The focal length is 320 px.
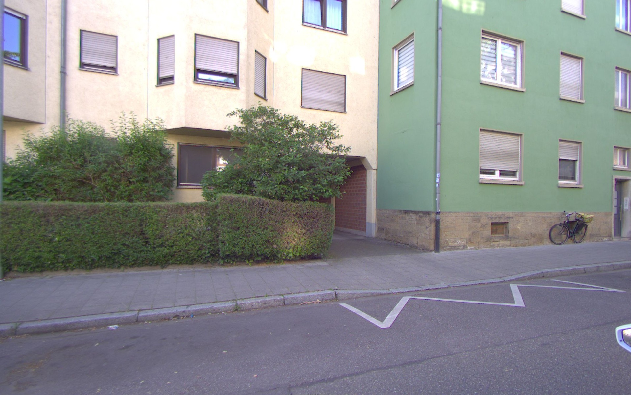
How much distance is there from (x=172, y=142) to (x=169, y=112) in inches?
37.2

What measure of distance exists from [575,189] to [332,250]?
9.74 m

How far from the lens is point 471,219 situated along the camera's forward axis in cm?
998

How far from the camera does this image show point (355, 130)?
1179 centimetres

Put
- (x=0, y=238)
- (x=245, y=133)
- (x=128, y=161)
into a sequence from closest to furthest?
(x=0, y=238)
(x=128, y=161)
(x=245, y=133)

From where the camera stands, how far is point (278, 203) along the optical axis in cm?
719

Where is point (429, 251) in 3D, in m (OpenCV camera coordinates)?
(3.11, 1.40, 9.05)

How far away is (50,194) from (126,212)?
1979mm

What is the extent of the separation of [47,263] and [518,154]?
1289 cm

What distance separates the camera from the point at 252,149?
7.48 meters

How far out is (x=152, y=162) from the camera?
7430 millimetres

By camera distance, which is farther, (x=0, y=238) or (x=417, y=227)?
(x=417, y=227)

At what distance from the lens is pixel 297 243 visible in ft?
24.2

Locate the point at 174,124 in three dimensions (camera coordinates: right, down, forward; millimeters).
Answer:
(-3894, -1971, 8779)

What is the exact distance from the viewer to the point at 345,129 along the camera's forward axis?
11.6 m

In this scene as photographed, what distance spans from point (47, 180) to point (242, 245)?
4201mm

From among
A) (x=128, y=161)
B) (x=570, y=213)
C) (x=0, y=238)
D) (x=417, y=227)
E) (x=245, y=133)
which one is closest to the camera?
(x=0, y=238)

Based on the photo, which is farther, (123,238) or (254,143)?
(254,143)

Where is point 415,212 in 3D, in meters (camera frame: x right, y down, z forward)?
(3.02, 0.37, 9.96)

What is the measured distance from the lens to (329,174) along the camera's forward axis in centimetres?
766

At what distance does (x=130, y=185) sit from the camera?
7.31m

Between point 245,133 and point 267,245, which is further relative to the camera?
point 245,133

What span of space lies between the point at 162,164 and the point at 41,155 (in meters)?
2.78
